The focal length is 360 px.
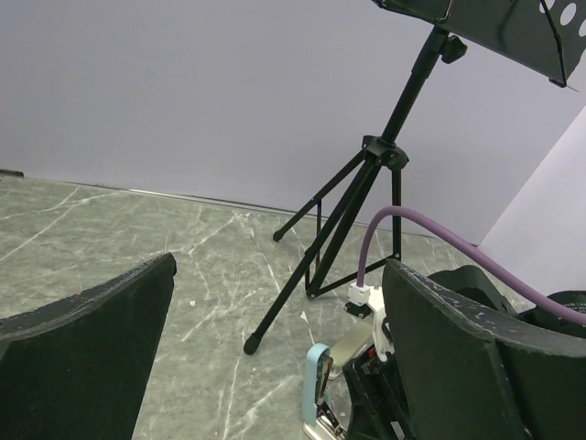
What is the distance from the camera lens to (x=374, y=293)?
38.1cm

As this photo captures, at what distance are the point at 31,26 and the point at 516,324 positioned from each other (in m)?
0.713

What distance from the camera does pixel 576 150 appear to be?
82.9cm

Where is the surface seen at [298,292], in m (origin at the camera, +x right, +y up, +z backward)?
(0.012, -0.122, -0.623)

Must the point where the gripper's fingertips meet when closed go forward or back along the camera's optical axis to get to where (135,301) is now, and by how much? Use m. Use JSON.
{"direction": "back", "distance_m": 0.037}

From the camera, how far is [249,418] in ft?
1.369

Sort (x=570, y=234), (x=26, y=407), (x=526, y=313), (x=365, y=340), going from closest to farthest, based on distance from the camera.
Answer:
(x=26, y=407), (x=526, y=313), (x=365, y=340), (x=570, y=234)

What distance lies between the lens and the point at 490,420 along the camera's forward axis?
0.069 metres

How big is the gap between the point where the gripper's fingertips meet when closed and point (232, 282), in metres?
0.459

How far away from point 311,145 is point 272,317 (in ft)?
1.320

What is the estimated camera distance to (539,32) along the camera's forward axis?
0.386 m

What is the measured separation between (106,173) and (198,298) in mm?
342

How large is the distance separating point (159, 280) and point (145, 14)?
580 millimetres

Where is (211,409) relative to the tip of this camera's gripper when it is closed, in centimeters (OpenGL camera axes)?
(-8.6, -19.8, -26.2)

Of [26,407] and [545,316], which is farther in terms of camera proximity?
[545,316]

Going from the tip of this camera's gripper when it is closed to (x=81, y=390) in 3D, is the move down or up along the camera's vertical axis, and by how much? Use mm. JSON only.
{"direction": "down", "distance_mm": 23}

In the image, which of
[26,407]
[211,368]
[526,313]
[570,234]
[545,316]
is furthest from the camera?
[570,234]

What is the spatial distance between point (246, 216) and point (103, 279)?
32.2 cm

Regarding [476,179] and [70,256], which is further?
[476,179]

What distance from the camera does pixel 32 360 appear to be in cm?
6.9

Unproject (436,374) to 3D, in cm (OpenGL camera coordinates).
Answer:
(3.7, -3.9, -9.2)

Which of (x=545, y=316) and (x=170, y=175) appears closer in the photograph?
(x=545, y=316)

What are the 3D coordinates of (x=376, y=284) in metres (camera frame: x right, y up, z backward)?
(0.170, -0.124, -0.717)

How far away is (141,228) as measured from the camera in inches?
24.71

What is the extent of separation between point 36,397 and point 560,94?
1.034 m

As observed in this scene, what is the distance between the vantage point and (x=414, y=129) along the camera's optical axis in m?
0.783

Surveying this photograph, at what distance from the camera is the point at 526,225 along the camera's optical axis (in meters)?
0.918
